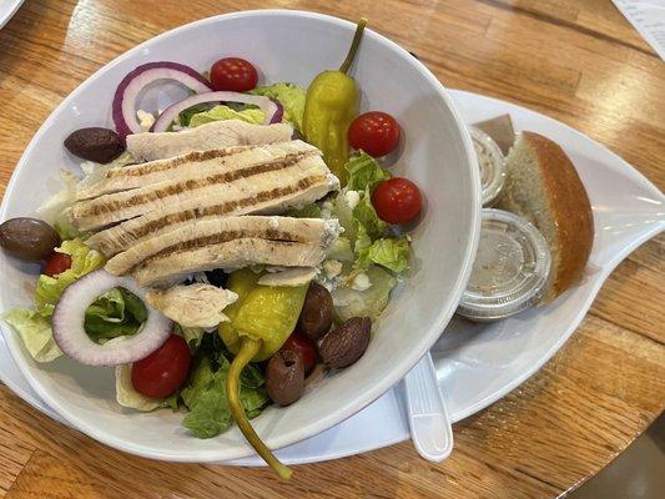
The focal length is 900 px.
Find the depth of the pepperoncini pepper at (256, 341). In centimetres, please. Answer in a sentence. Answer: The pepperoncini pepper at (256, 341) has a depth from the camera of 44 cm.
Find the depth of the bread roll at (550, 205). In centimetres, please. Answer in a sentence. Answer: The bread roll at (550, 205) has a depth from the camera of 54 cm.
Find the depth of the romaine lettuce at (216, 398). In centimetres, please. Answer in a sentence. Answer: The romaine lettuce at (216, 398) has a depth from the camera of 44 cm.
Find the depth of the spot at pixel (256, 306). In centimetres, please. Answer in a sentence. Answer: The spot at pixel (256, 306) has a depth from the camera of 45 cm.
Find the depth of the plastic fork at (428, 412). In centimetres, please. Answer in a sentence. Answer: The plastic fork at (428, 412) has a depth from the camera of 48 cm.
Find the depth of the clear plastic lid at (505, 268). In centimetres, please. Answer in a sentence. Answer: The clear plastic lid at (505, 268) has a depth from the camera of 54 cm.
